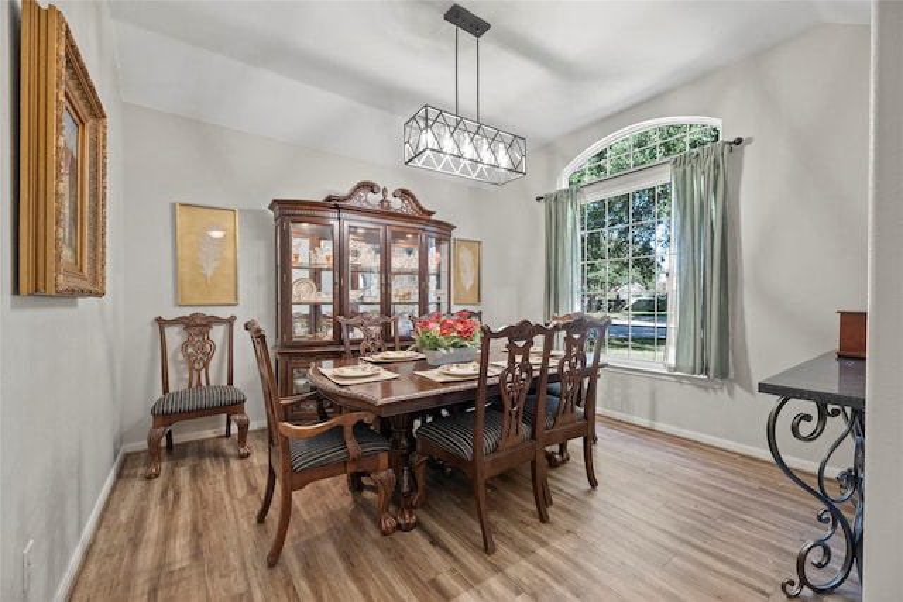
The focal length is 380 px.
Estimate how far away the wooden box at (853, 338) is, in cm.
198.9
